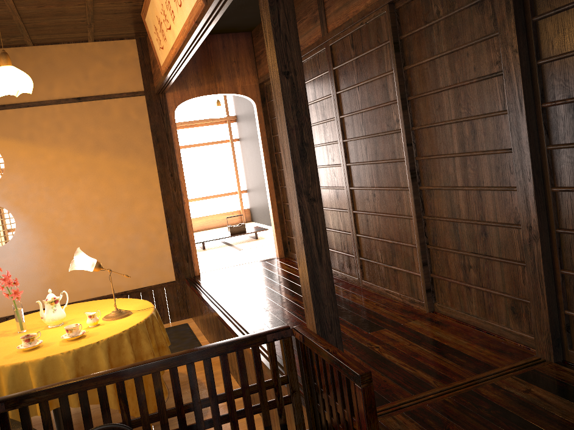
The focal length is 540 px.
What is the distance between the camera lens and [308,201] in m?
2.13

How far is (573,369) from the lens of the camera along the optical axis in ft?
8.15

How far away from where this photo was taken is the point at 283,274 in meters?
5.35

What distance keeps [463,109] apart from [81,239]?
4.08 meters

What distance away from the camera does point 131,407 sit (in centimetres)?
326

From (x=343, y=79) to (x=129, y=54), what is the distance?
2.60 m

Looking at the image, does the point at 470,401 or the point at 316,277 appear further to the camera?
the point at 470,401

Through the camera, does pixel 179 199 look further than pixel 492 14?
Yes

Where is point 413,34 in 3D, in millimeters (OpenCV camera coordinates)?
(770, -1101, 3270)

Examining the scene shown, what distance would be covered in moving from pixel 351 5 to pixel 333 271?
2321 millimetres

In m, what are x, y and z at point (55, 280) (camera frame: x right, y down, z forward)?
(-2.33, 0.66, 5.45)

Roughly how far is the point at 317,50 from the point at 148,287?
10.0ft

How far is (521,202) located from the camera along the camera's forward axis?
2.58 meters

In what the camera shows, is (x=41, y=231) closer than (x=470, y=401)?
No

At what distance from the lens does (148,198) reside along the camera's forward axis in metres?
5.71

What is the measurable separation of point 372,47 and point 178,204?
298 centimetres

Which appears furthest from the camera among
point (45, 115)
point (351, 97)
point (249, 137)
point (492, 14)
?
point (249, 137)

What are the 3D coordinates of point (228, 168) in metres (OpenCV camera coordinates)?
(-1.59, -1.28, 14.62)

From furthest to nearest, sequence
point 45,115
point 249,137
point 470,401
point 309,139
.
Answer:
point 249,137
point 45,115
point 470,401
point 309,139

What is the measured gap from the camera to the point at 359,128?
4.04m

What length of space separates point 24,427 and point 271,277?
3570 mm

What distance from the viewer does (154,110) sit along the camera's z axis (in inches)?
223

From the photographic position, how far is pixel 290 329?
2.08 m
